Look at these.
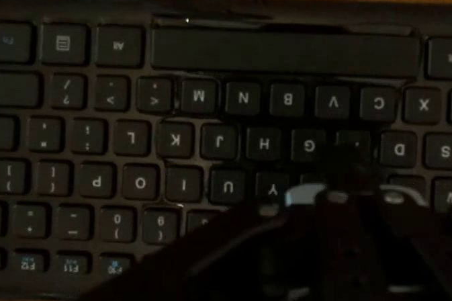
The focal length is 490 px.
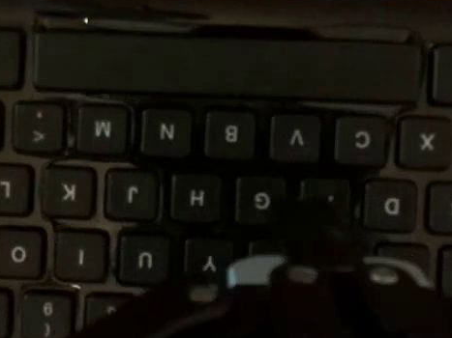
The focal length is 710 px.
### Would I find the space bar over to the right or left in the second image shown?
right

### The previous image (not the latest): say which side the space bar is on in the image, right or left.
right

